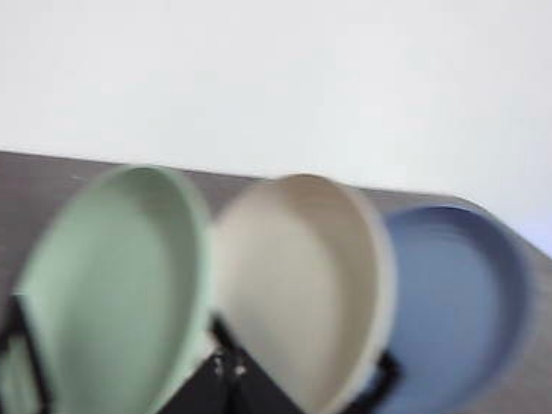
The green plate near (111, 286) sits 33.1 cm from the gripper's fingertips.
